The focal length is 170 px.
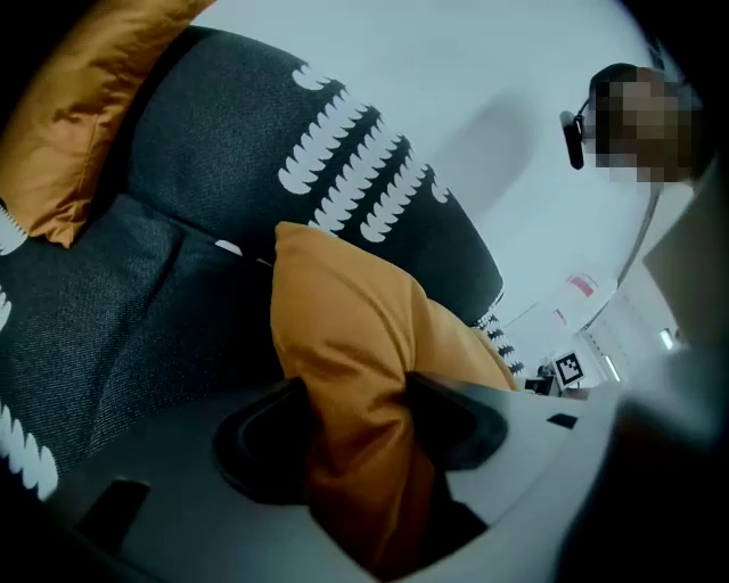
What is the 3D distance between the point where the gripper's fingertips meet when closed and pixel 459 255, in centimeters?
33.8

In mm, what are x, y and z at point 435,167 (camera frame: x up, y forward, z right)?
(241, 275, 144)

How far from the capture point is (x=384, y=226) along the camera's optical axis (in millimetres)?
256

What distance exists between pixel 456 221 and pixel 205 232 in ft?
1.416

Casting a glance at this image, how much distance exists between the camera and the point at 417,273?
323mm

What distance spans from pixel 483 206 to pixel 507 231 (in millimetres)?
144

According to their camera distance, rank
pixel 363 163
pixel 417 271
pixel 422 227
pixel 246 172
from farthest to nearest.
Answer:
pixel 417 271
pixel 422 227
pixel 363 163
pixel 246 172

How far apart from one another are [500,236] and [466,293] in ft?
0.688

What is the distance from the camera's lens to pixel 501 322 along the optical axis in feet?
2.664

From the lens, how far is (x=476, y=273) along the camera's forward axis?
390 millimetres

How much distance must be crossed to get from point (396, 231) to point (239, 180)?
9.37 inches

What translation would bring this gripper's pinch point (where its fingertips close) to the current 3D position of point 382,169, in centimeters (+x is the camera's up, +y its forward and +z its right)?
(22.9, 10.3, 2.1)

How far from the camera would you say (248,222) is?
202mm

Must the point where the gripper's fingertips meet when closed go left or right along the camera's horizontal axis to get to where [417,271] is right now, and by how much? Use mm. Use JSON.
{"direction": "right", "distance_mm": 100}

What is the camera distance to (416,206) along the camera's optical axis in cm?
25.7

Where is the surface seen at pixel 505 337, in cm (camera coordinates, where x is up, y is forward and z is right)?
(-15.2, 46.1, 47.6)

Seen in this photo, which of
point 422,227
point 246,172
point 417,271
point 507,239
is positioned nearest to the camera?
point 246,172

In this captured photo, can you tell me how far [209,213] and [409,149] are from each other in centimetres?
30.9

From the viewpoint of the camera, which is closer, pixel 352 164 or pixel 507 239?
pixel 352 164

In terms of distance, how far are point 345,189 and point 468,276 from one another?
1.137 ft

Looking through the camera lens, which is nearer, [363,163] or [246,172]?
[246,172]

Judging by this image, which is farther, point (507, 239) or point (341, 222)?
point (507, 239)

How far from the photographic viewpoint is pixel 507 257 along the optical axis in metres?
0.468

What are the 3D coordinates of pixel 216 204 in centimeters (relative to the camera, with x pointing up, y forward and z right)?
(11.7, 17.4, -19.3)

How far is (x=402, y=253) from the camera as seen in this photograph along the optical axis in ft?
0.953

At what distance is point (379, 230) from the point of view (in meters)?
0.258
